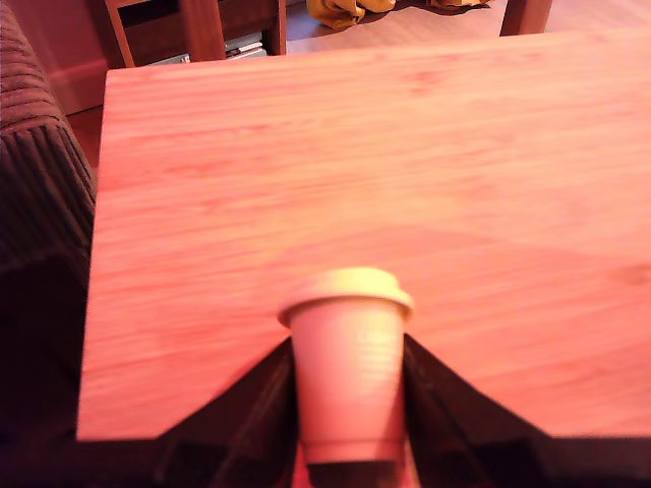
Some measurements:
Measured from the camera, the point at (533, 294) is 0.155 metres away.
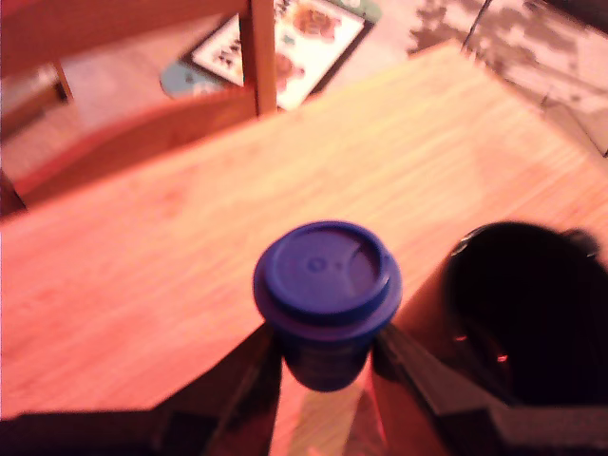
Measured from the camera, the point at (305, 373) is 0.112 metres away.
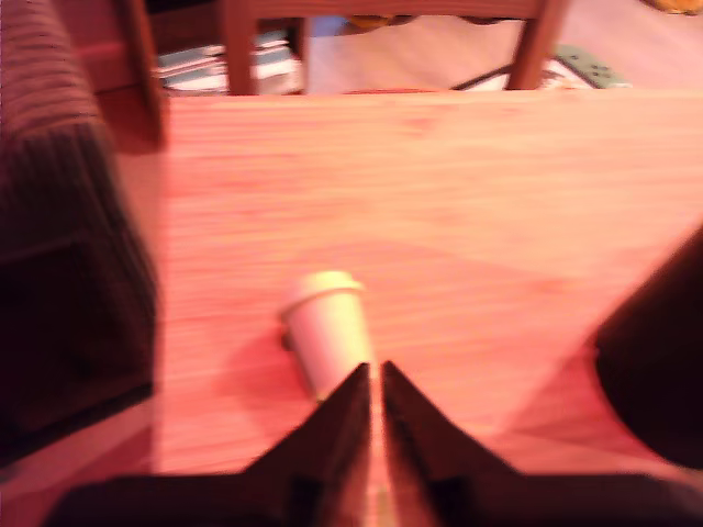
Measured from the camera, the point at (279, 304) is 0.223 metres away.
